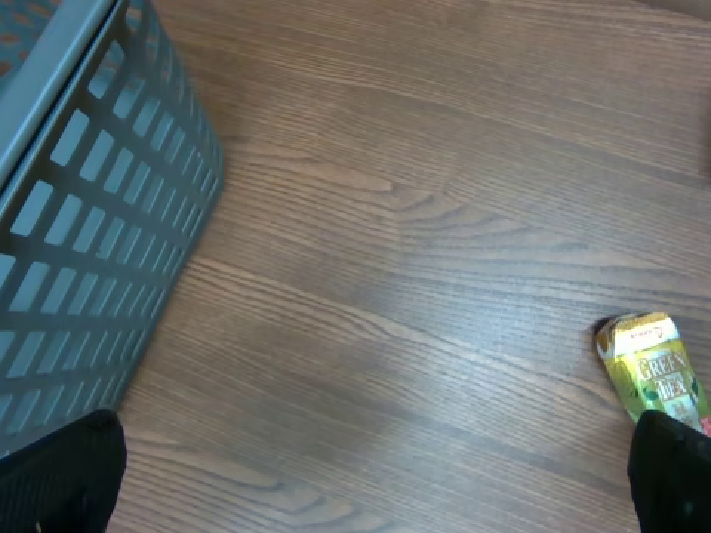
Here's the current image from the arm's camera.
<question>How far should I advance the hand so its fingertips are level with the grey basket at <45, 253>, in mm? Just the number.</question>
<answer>142</answer>
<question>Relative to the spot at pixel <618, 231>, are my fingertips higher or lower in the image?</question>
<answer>lower</answer>
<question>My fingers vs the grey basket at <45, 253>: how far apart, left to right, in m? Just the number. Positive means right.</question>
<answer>-0.157</answer>
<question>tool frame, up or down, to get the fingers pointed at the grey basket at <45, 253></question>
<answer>down</answer>
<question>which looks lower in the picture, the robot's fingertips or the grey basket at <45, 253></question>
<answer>the robot's fingertips</answer>
